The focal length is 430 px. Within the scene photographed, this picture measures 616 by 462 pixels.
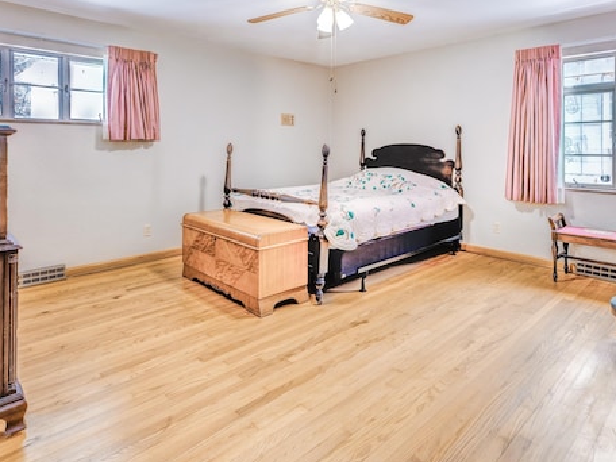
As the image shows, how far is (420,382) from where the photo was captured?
7.28 ft

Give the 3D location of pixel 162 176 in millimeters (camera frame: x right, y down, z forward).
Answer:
(-1557, -592, 4667)

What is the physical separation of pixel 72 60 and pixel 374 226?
3.19m

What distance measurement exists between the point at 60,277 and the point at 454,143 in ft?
14.1

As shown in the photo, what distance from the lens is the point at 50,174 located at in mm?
3933

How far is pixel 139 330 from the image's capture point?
2.89 meters

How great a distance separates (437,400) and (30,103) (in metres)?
4.01

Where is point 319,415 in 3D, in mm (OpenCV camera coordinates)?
(52, 818, 1953)

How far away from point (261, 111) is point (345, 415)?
13.9ft

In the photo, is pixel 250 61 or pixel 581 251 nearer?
pixel 581 251

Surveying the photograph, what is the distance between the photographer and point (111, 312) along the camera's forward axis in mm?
3215

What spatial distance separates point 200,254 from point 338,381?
1.96 meters

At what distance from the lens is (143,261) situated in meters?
4.59

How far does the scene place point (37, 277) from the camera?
386cm

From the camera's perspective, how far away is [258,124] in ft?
17.8

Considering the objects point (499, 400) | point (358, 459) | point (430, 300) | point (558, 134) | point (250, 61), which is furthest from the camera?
point (250, 61)

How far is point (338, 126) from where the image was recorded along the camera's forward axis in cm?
624

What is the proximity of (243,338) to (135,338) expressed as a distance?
68 cm

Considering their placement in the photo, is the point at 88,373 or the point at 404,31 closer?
the point at 88,373

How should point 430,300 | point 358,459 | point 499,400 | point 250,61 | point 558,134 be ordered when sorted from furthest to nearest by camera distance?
point 250,61, point 558,134, point 430,300, point 499,400, point 358,459

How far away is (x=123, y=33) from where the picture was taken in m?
4.24

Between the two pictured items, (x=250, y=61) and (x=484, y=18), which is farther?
(x=250, y=61)

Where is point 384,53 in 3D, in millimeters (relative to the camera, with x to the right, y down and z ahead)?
(953, -2215, 5309)
